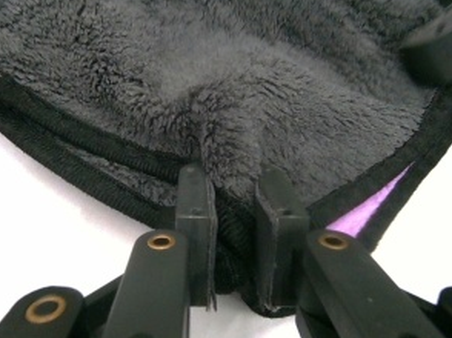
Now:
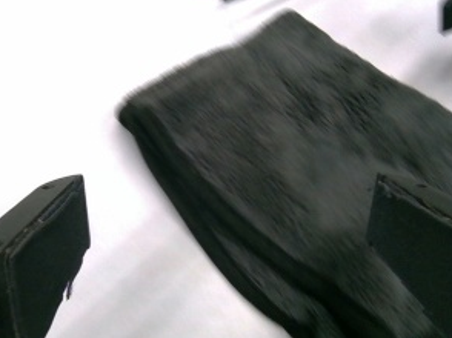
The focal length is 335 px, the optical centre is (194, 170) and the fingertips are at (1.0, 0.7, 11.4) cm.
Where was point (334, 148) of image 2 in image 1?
[193, 26]
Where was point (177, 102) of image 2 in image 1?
out of view
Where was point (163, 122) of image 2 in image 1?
out of view
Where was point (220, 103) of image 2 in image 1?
out of view
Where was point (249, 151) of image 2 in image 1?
[74, 38]
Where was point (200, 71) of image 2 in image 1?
out of view
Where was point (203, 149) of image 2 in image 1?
[14, 48]
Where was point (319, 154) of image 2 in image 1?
[169, 35]
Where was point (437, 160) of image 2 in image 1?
[318, 18]
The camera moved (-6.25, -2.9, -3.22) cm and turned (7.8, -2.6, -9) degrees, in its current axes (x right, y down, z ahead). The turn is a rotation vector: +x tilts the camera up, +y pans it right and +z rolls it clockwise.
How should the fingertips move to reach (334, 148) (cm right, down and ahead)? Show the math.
In image 1: (193, 26)
Lens distortion: small
Without the rotation = (193, 26) rotated by (-7.8, 2.6, 9) degrees = (226, 80)
Parallax in x = 226 - 334 = -108 px
Pixels from centre = 226 - 194 = 32 px
Depth = (focal length * move right - pixels from centre * move ahead) / parallax = (335 * (-6.25) - 32 * (-3.22)) / (-108) = (-2093.75 - (-103.04)) / (-108) = -1990.71 / (-108) = 18.4 cm
Right of the camera = (x - centre x) * depth / focal length = (334 - 194) * 18.4 / 335 = 7.7 cm
Down from the camera = (y - centre y) * depth / focal length = (148 - 170) * 18.4 / 335 = -1.2 cm
From the fingertips = (right, down, depth) - fingertips = (7.7, -1.2, 18.4) - (1.0, 0.7, 11.4) = (6.7, -1.9, 7.0) cm
Between the fingers? no
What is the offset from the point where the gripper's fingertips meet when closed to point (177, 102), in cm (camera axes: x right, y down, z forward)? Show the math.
In image 1: out of view, so can't triangulate
Depth by eye: about 18.0 cm
Right of the camera = (x - centre x) * depth / focal length = (177 - 194) * 18.0 / 335 = -0.9 cm
Down from the camera = (y - centre y) * depth / focal length = (102 - 170) * 18.0 / 335 = -3.7 cm
From the fingertips = (right, down, depth) - fingertips = (-0.9, -3.7, 18.0) - (1.0, 0.7, 11.4) = (-1.9, -4.4, 6.6) cm
Between the fingers? no
